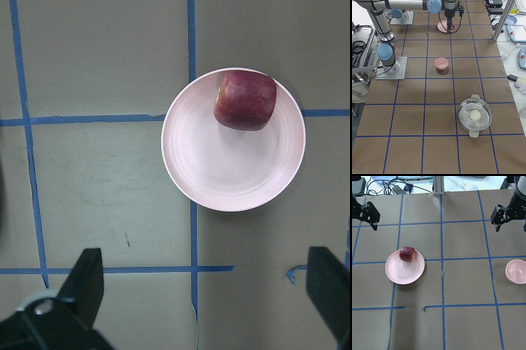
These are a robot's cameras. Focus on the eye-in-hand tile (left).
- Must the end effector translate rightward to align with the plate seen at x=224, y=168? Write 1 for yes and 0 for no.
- 1
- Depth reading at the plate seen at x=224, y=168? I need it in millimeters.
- 497mm.
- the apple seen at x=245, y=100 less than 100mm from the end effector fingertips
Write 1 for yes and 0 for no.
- 0
